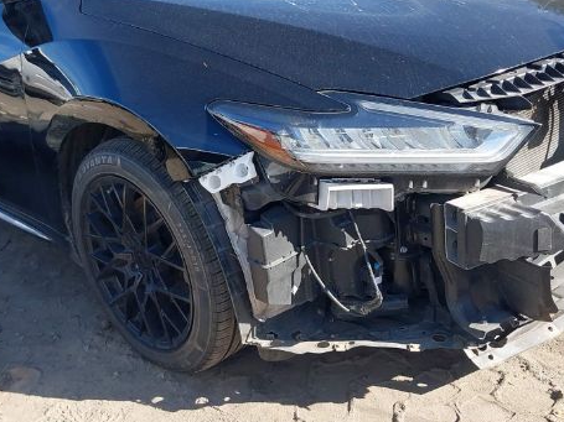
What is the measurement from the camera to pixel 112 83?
8.83 ft

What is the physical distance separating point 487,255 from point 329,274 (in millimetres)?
454

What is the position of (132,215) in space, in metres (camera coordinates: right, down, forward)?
(-0.52, 0.02, 2.92)

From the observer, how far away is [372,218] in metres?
2.43

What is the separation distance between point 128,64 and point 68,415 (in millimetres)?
1217

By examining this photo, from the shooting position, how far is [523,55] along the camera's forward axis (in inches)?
100

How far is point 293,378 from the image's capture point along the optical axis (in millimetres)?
2996

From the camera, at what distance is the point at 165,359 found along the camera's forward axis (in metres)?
3.00

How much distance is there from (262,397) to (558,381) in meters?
0.97

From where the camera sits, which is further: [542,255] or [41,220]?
[41,220]

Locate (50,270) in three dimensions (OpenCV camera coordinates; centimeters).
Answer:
(-107, 28, 387)

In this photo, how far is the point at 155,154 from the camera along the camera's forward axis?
2.69 m

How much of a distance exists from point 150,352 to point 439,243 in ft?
3.94

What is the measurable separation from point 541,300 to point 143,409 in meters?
1.34

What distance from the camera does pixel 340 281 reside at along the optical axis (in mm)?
2510

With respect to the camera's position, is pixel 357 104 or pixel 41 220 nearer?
pixel 357 104

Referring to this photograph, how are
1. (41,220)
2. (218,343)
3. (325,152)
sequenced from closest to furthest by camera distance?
(325,152) → (218,343) → (41,220)

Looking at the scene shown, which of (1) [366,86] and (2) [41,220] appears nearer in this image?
(1) [366,86]

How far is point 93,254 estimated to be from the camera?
10.4 feet

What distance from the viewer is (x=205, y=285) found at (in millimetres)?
2650

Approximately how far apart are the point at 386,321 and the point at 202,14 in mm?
1105

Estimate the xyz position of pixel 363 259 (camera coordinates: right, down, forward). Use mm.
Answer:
(231, 136, 2467)

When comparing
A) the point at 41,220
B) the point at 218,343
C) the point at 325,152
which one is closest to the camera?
the point at 325,152
